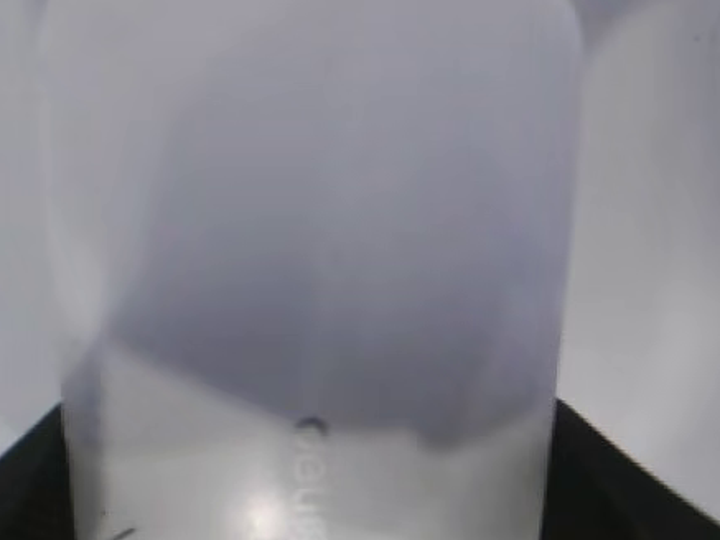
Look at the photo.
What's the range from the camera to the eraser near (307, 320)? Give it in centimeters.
Its depth is about 9.2 centimeters.

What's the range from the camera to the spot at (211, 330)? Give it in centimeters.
Its depth is about 9.2 centimeters.

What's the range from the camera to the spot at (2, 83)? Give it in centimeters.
Its depth is about 14.4 centimeters.

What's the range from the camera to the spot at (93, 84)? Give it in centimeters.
Its depth is about 8.4 centimeters.

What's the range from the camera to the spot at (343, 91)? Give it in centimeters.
Its depth is about 8.6 centimeters.

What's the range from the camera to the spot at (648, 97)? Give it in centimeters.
Its depth is about 16.7 centimeters.

